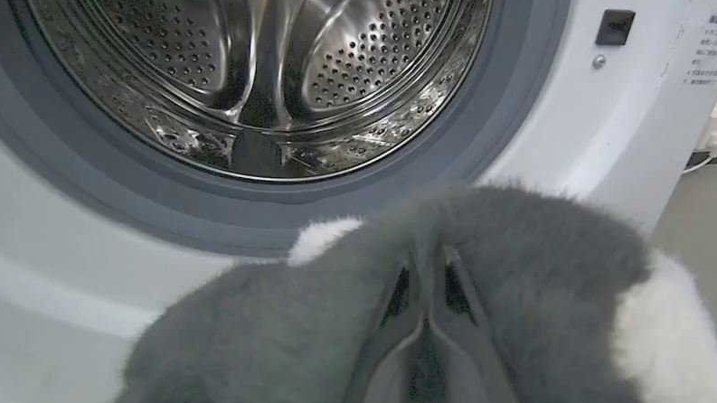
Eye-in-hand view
point (534, 178) depth: 37.0 centimetres
point (655, 64) z-depth: 31.6 centimetres
range point (608, 143) to point (664, 50): 7.8 centimetres
